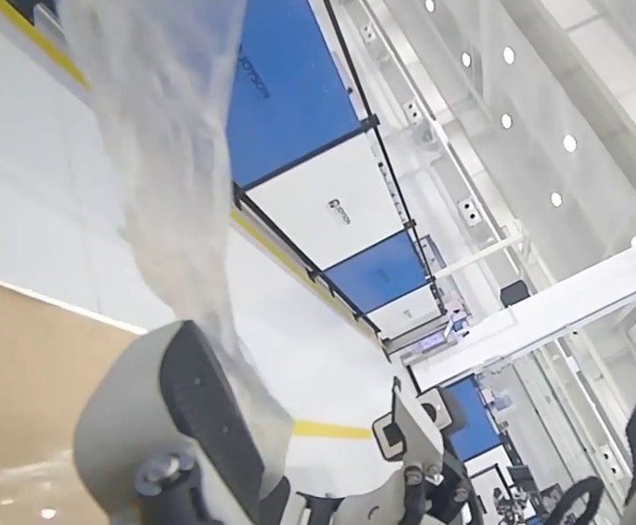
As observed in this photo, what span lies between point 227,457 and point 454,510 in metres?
0.18

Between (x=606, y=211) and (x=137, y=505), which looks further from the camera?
(x=606, y=211)

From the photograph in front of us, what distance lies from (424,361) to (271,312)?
3.42 metres

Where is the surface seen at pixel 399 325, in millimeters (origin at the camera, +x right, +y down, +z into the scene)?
(1045, 805, 5741)

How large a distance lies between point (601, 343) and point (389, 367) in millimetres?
3065

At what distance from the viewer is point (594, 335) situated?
5.60m

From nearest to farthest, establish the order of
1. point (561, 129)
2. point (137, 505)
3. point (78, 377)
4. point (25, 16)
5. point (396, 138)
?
point (137, 505) → point (78, 377) → point (25, 16) → point (561, 129) → point (396, 138)

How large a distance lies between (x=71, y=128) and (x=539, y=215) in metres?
5.39

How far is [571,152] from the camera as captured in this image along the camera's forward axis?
5.09m

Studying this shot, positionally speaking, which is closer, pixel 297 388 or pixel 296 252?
pixel 297 388

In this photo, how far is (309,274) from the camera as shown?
14.133 ft

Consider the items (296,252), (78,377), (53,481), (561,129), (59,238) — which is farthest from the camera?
(561,129)

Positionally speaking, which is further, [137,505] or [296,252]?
[296,252]

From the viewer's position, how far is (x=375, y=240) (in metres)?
4.09

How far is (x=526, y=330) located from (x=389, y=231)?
2502 mm

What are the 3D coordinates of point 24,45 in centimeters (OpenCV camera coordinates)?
(-110.6, -81.5, 205.4)

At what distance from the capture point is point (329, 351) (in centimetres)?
369.2

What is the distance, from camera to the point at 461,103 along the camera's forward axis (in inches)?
257.37

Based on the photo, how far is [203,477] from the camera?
0.257ft

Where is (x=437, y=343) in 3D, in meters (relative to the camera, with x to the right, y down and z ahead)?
(1.599, 1.086, 5.842)

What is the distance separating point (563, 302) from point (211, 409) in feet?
18.51

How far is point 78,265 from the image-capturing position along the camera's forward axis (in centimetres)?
160.8

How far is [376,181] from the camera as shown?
11.357 feet
